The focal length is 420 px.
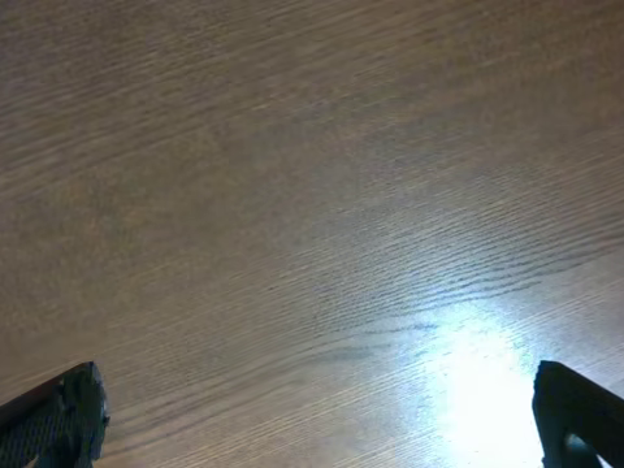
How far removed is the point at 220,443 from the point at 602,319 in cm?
27.8

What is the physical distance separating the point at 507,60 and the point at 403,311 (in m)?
0.168

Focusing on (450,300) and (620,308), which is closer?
(450,300)

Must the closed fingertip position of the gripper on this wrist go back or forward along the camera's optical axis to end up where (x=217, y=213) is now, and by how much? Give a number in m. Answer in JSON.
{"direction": "forward", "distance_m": 0.151}

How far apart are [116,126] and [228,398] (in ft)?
0.578

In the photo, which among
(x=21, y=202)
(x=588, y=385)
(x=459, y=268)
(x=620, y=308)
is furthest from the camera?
(x=620, y=308)

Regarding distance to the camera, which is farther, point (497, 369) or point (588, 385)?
point (497, 369)

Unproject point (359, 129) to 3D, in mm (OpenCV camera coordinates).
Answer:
(28, -62, 249)

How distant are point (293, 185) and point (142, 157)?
8.6cm

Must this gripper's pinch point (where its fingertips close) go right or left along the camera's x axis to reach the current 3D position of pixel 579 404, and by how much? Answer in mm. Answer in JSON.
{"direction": "right", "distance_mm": 49}

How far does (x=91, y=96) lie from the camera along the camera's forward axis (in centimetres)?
22.4

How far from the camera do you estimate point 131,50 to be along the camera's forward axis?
22.3 centimetres

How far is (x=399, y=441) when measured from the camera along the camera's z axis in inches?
11.52

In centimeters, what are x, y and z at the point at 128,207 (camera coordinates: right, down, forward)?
(-10.4, -1.5, 23.7)

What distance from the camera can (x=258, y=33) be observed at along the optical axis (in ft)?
0.758

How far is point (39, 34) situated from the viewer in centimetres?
21.5

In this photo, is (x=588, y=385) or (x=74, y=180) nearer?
(x=588, y=385)

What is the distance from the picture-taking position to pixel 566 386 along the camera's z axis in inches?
3.14

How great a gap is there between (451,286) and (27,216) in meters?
0.257

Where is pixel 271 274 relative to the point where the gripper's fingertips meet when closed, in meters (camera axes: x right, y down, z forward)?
(-0.024, -0.010, 0.162)

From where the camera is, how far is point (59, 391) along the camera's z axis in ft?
0.269

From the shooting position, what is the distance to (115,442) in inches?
10.29

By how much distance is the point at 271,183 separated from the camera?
0.247m

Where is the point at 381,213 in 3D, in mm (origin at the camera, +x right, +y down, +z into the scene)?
(43, -12, 261)

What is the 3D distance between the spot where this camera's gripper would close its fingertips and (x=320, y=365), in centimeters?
18.5

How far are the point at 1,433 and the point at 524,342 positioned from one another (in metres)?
0.304

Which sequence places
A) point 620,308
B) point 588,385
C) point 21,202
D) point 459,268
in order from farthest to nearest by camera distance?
point 620,308
point 459,268
point 21,202
point 588,385
